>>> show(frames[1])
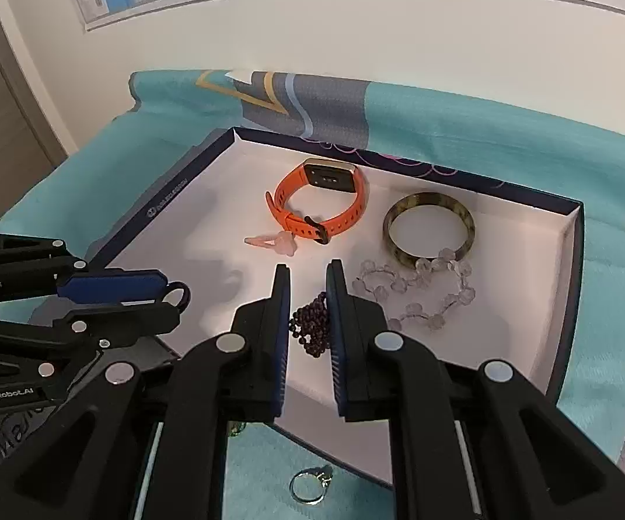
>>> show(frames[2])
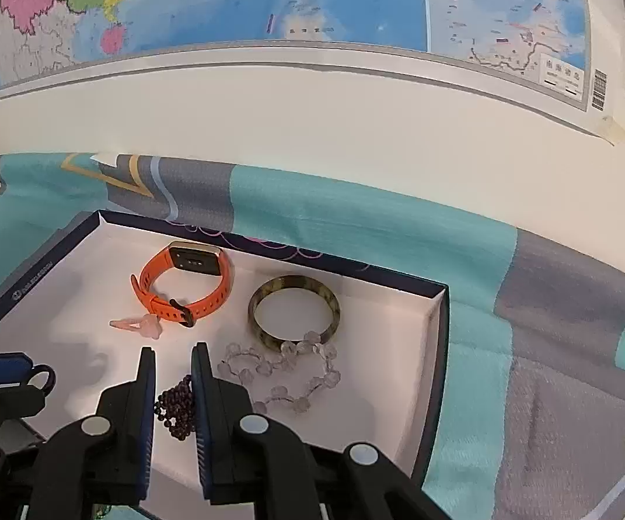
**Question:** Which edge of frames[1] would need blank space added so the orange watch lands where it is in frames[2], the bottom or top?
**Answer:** top

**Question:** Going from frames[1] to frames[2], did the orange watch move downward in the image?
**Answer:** yes

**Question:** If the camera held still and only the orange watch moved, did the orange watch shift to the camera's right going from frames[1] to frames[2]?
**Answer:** no

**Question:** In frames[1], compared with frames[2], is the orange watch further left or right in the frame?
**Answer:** right

